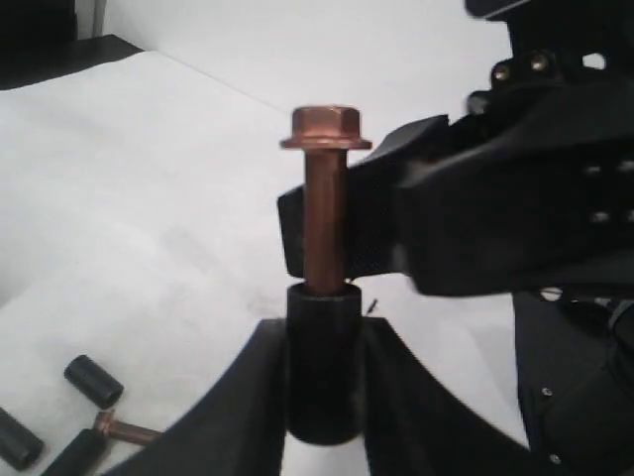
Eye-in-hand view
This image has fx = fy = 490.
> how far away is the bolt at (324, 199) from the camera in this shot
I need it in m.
About 0.106 metres from the camera.
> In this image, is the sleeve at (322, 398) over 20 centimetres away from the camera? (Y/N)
N
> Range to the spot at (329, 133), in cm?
Approximately 10.2 centimetres.
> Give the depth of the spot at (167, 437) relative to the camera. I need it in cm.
Around 7.0 centimetres.
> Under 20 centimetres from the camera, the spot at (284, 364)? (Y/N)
Y
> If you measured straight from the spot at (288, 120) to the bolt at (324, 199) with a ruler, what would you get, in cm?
They're about 60.7 centimetres apart.
